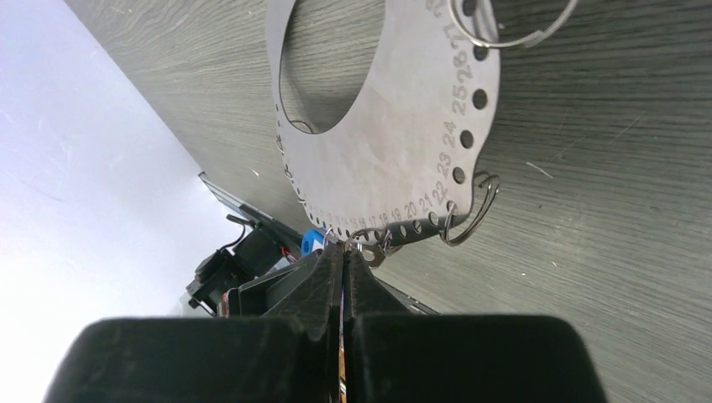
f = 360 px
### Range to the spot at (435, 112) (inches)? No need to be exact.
5 in.

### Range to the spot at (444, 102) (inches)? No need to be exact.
4 in.

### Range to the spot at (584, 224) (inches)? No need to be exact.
5 in.

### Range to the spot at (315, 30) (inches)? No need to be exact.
6 in.

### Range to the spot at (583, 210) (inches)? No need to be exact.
5 in.

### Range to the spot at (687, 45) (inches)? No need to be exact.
3 in.

